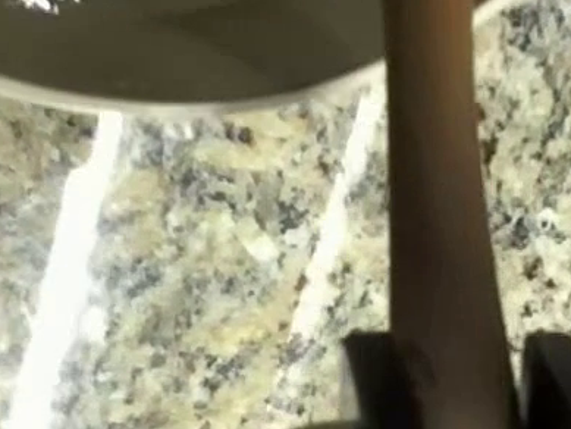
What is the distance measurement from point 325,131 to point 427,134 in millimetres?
185

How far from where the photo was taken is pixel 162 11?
299 mm

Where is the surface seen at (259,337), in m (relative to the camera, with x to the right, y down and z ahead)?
(-0.009, 0.042, 0.365)

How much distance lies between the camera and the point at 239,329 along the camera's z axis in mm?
362

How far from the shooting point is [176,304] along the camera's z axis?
1.154 ft

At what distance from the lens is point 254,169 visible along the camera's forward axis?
0.35 meters

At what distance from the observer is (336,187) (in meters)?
0.36

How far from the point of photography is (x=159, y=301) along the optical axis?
349 millimetres

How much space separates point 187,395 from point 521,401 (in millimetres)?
219

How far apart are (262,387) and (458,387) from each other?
0.721 ft

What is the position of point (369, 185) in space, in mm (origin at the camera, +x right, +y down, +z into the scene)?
(28, -9, 364)

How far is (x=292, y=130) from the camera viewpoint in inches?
13.80

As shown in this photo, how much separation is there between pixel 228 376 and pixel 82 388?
0.05m

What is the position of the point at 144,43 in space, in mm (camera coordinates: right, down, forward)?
(-35, -42, 269)

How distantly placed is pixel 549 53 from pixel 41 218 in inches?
7.04

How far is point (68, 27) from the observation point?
0.909 feet

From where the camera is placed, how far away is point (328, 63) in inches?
9.44

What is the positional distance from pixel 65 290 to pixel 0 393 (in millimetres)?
39
